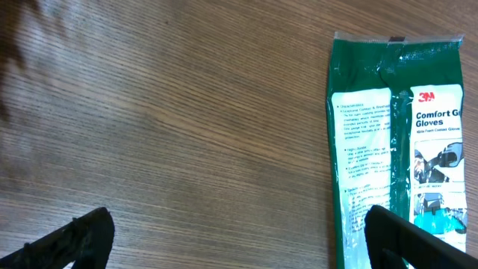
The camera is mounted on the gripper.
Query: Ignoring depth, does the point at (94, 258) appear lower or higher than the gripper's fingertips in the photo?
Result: Lower.
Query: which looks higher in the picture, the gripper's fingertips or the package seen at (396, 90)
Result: The package seen at (396, 90).
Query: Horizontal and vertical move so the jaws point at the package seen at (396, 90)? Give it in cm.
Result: 13.2 cm right; 1.7 cm up.
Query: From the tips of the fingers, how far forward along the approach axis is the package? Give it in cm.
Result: 12.8 cm.
